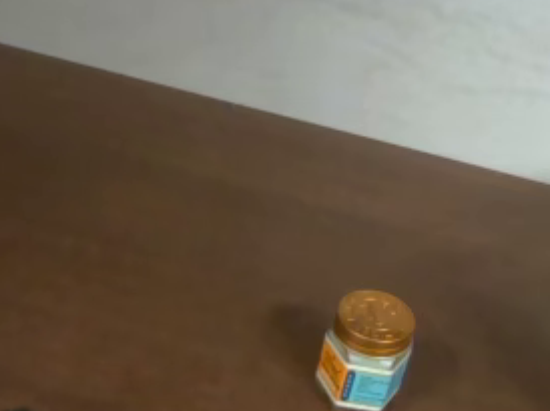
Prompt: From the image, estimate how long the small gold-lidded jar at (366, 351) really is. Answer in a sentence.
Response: From one end to the other, the small gold-lidded jar at (366, 351) is roughly 59 millimetres.

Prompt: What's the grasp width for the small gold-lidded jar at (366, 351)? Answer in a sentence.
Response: Width-wise, the small gold-lidded jar at (366, 351) comes in at 40 millimetres.

